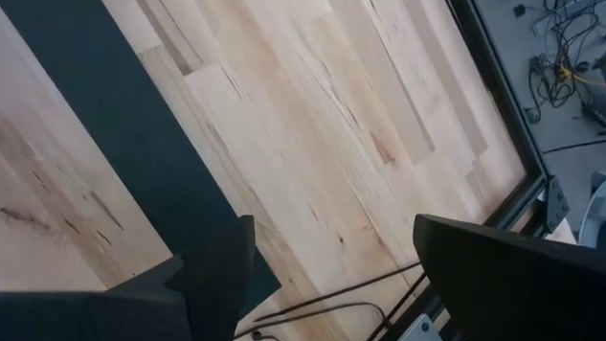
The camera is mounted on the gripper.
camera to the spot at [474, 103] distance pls 16.4 inches
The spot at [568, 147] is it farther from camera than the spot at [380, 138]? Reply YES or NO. YES
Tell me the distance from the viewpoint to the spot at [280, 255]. 11.3 inches
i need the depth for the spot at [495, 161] 16.8 inches
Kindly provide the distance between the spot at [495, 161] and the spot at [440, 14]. 8.3 inches
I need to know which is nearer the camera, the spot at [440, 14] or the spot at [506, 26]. the spot at [440, 14]
